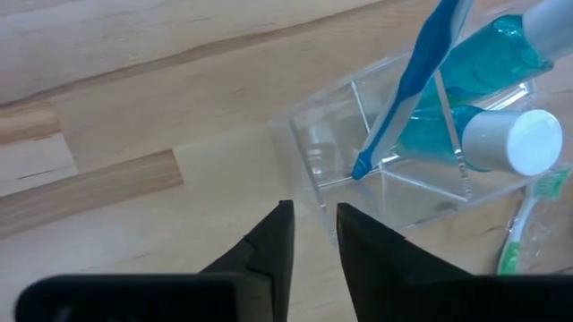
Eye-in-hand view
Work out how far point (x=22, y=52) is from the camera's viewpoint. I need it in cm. about 15.3 cm
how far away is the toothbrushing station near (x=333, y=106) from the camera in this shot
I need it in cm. about 18.2 cm
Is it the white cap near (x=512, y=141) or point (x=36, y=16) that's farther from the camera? point (x=36, y=16)
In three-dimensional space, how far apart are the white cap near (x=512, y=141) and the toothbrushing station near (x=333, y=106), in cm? about 10.0 cm
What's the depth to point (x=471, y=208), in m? about 0.206 m
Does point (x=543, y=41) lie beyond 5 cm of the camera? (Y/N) Y
